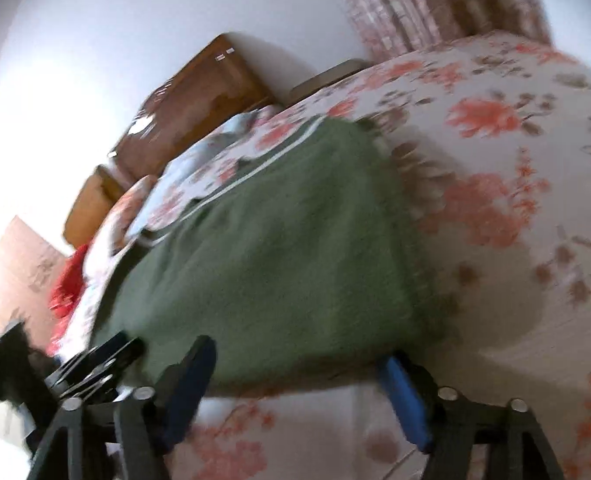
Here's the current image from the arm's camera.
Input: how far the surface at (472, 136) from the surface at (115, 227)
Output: 1.495 m.
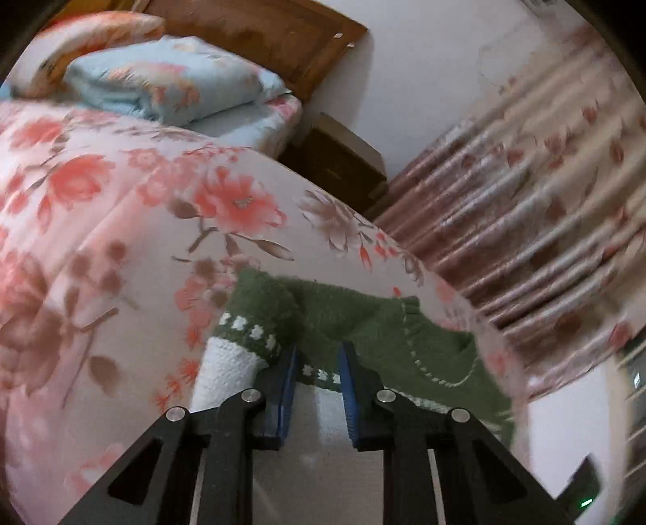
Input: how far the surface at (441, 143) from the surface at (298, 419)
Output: 1.452 m.
